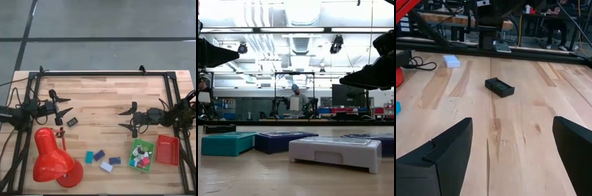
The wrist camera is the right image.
From the lens, the black block @ <499, 86> is about 0.383 meters away.
Taking its longest dimension, the black block @ <499, 86> measures about 0.067 meters.
